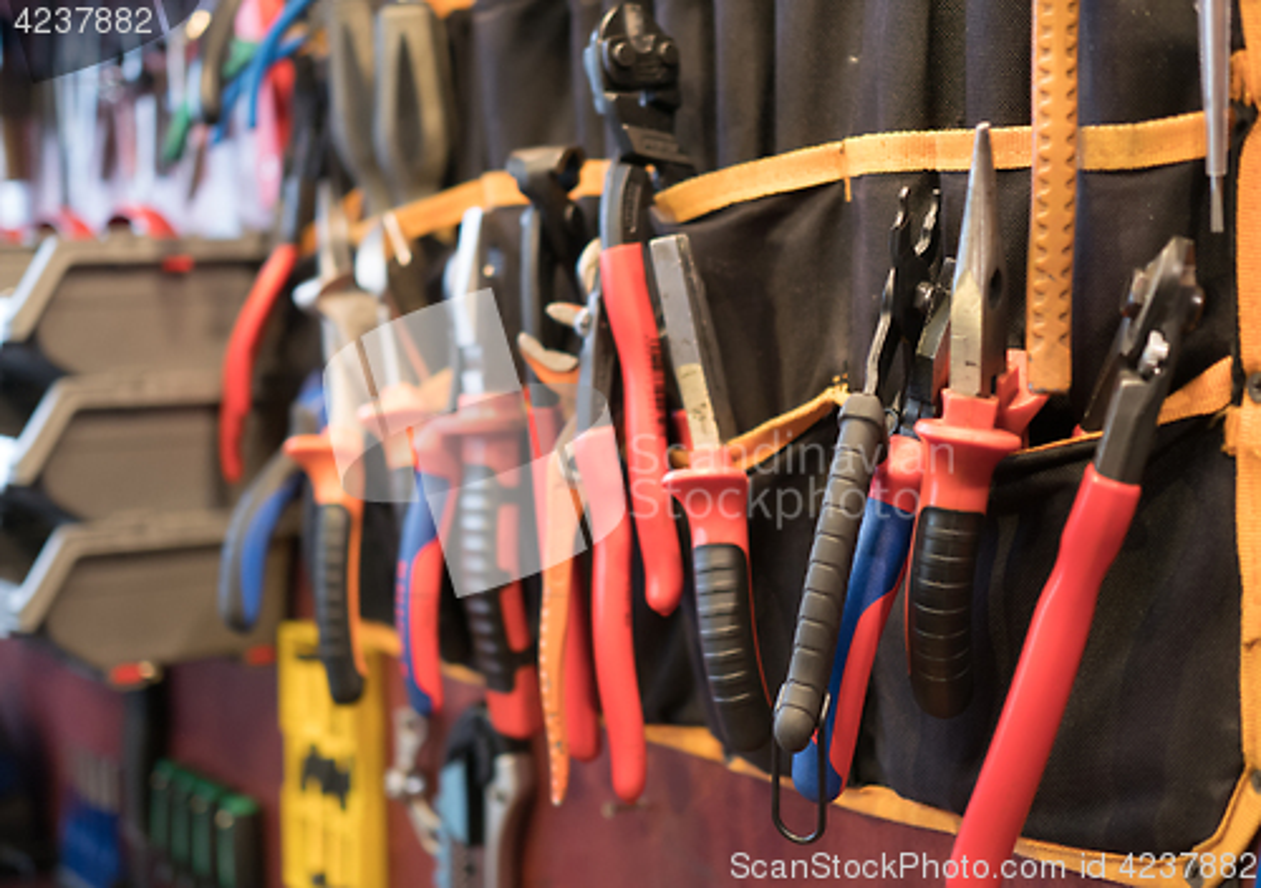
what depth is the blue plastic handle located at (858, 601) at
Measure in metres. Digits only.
0.431
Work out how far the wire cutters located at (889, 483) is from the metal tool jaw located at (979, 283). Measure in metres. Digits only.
0.067
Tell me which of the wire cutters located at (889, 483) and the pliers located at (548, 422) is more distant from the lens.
pliers
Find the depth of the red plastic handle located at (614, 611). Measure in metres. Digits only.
0.495
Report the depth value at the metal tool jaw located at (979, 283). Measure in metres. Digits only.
0.402
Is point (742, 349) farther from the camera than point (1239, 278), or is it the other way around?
point (742, 349)
